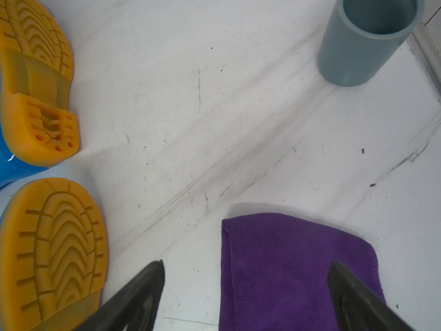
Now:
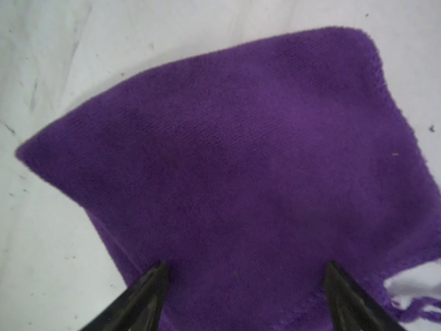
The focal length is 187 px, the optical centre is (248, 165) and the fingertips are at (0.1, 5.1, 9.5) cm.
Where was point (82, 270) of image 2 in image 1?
[198, 280]
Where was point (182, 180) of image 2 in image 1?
[275, 266]
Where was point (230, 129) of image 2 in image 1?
[309, 260]
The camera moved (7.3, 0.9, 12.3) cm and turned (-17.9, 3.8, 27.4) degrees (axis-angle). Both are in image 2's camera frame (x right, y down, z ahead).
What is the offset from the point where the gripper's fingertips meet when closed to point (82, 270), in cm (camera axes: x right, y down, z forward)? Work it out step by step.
Match in image 1: (198, 280)
Lens distortion: small
With the camera's turn undone = (198, 280) rotated by (17.9, -3.8, -27.4) degrees = (232, 224)
Disparity in x = 232 - 82 = 150 px
Pixels from centre = 232 - 248 = -16 px
Depth = (focal length * move right - pixels from centre * move ahead) / disparity = (187 * 7.3 - (-16) * 12.3) / 150 = (1365.1 - (-196.8)) / 150 = 1561.9 / 150 = 10.4 cm
Right of the camera: about -9.2 cm
Down from the camera: about 5.4 cm
Offset = (right, down, depth) - fingertips = (-9.2, 5.4, 10.4) - (0.1, 5.1, 9.5) = (-9.3, 0.3, 0.9) cm
Between the fingers? no
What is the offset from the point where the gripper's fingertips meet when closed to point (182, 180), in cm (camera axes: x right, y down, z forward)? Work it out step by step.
Match in image 1: (275, 266)
Lens distortion: small
With the camera's turn undone = (275, 266) rotated by (17.9, -3.8, -27.4) degrees = (287, 183)
Disparity in x = 287 - 182 = 105 px
Pixels from centre = 287 - 248 = 39 px
Depth = (focal length * move right - pixels from centre * move ahead) / disparity = (187 * 7.3 - 39 * 12.3) / 105 = (1365.1 - 479.7) / 105 = 885.4 / 105 = 8.4 cm
Right of the camera = (x - centre x) * depth / focal length = (182 - 248) * 8.4 / 187 = -3.0 cm
Down from the camera = (y - centre y) * depth / focal length = (180 - 165) * 8.4 / 187 = 0.7 cm
Offset = (right, down, depth) - fingertips = (-3.0, 0.7, 8.4) - (0.1, 5.1, 9.5) = (-3.1, -4.4, -1.1) cm
Between the fingers? no
